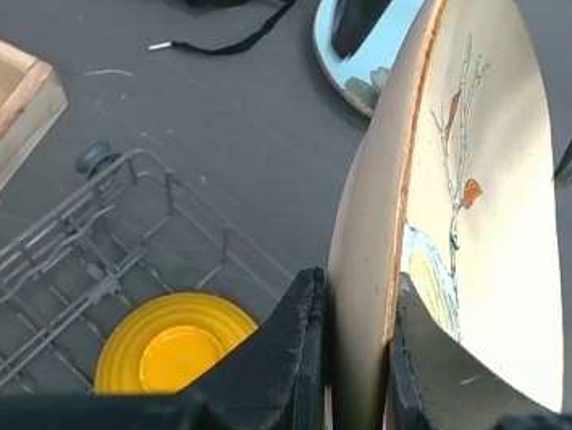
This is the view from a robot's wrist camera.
Prompt: Find the distance between point (260, 107) and the camera. I need it in centimeters.
Response: Approx. 57.9 centimetres.

Prompt: farther from camera: point (530, 332) than point (88, 325)? Reply YES or NO.
Response: NO.

Prompt: What's the distance from my viewpoint to point (399, 324)? I need it in centimeters.
Response: Approx. 10.7 centimetres.

Prompt: I'm trying to figure out if point (498, 286) or point (44, 387) is closer to the camera. Which?
Response: Point (498, 286).

Prompt: Distance, point (293, 223) to point (498, 286)? I need it in centimeters.
Response: Approx. 31.6 centimetres.

Prompt: Along the viewing direction, how far away is point (293, 223)? I need it in centimeters.
Response: Approx. 53.7 centimetres.

Prompt: Could you tell me how far apart point (399, 324) and point (88, 325) really are? I need it in centimeters.
Response: Approx. 42.0 centimetres.

Prompt: Length of the straight line joining point (530, 332) and point (260, 107)? I need it in centimeters.
Response: Approx. 38.5 centimetres.

